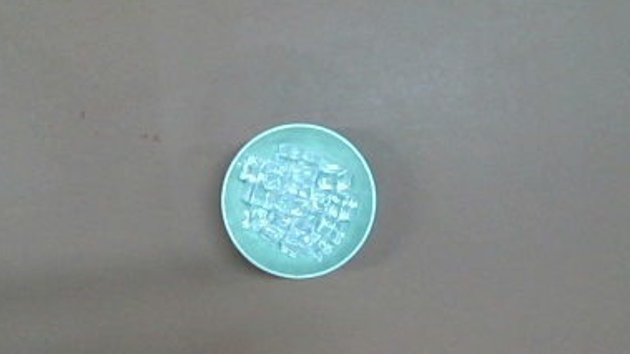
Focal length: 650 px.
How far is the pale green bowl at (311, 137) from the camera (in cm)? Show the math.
Real size ≈ 13.7 cm
Edges: (298, 123), (298, 278)
Size in the image = 278 - 123 = 155 px
Depth = focal length · real size / size in the image = 650 · 13.7 / 155 = 57.5 cm
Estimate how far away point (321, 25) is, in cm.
58.3
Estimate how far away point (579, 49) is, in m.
0.59
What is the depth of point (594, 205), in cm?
60.9
